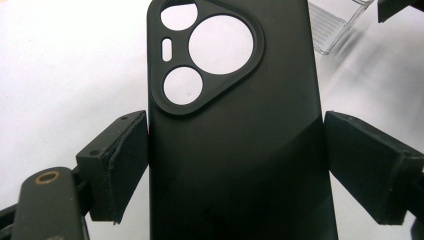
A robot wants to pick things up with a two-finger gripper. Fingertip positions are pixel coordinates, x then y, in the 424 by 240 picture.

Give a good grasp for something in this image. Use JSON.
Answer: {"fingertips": [[329, 29], [350, 42]]}

